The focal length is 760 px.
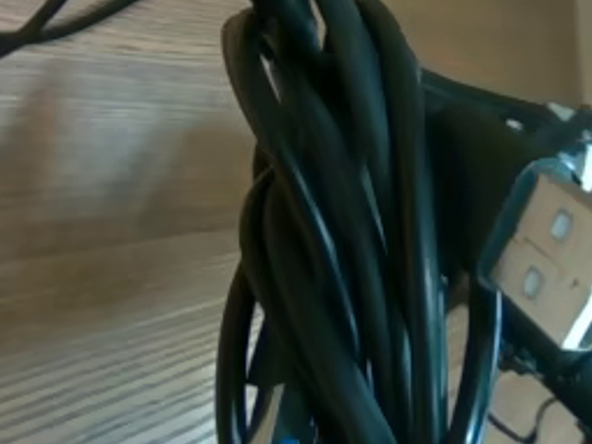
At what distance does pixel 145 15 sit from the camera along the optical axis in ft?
1.221

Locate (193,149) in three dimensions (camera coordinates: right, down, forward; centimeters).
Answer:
(-4.9, -3.5, 39.1)

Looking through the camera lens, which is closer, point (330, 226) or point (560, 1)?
point (330, 226)

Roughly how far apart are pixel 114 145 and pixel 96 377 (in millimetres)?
102

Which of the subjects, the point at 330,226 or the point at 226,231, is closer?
the point at 330,226

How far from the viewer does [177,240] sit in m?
0.379

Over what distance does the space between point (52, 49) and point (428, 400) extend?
28.5cm

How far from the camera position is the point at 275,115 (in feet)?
0.367

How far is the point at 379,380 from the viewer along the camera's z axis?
9.6 centimetres

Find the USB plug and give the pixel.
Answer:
[565, 273]

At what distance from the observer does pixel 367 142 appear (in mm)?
105

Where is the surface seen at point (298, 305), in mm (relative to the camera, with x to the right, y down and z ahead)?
(1, 11, 100)

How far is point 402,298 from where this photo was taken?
98 mm

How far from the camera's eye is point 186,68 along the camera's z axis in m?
0.390

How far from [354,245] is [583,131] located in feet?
0.926

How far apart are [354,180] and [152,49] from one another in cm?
29.0

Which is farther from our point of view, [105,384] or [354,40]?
[105,384]

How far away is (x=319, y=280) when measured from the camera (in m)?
0.102
